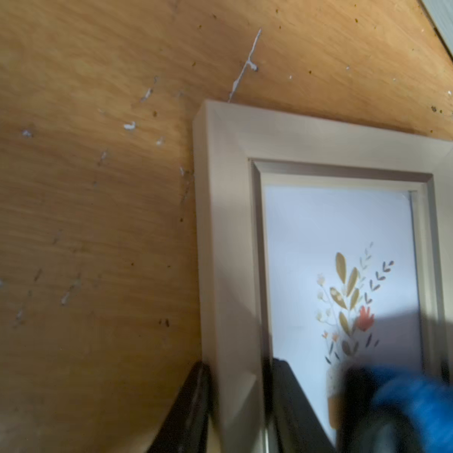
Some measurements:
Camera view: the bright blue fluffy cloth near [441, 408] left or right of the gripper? Right, I think.
